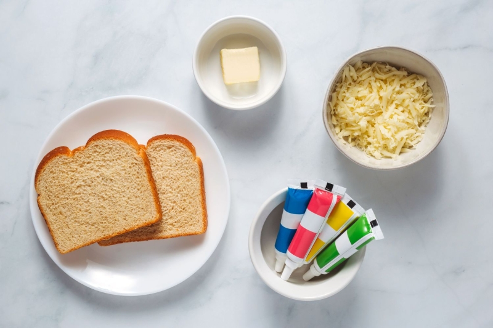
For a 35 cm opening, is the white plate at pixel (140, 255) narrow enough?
yes
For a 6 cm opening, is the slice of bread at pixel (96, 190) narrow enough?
no
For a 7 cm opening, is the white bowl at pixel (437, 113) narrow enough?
no
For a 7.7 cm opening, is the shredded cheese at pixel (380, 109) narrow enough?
no
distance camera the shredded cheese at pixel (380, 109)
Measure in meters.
0.506 m
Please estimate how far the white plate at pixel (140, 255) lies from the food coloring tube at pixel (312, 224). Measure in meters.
0.195 m
